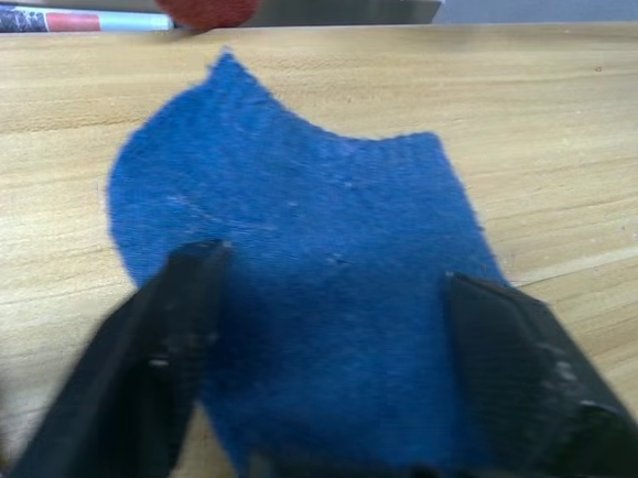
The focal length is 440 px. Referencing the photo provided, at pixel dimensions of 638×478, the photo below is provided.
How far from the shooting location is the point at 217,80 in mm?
142

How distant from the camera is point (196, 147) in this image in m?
0.121

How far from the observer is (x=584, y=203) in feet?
0.538

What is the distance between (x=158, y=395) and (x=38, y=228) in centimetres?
8.0

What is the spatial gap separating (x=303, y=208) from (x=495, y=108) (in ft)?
0.373

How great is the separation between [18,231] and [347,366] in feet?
0.314

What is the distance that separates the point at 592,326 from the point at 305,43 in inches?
5.90

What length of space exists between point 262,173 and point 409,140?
6.1 cm

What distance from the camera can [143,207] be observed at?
112 millimetres

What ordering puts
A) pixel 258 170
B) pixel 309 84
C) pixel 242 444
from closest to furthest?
1. pixel 242 444
2. pixel 258 170
3. pixel 309 84

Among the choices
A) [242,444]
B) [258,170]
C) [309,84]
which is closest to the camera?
[242,444]

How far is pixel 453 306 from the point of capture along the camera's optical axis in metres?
0.094

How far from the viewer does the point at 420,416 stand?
3.71 inches

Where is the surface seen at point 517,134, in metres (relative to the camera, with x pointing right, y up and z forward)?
(0.080, 0.042, 0.177)

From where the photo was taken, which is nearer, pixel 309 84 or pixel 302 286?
pixel 302 286

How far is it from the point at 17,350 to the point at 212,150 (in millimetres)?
70

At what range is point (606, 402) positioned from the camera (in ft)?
0.209

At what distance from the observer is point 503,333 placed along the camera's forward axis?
7.9cm

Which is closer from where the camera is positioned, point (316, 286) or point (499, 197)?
point (316, 286)

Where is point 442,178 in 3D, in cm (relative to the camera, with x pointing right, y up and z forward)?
(3.9, 1.9, 14.1)

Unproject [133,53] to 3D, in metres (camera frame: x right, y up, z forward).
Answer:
(-0.069, 0.069, 0.161)

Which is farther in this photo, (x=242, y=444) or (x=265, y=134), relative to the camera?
(x=265, y=134)

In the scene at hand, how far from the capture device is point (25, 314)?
0.106m
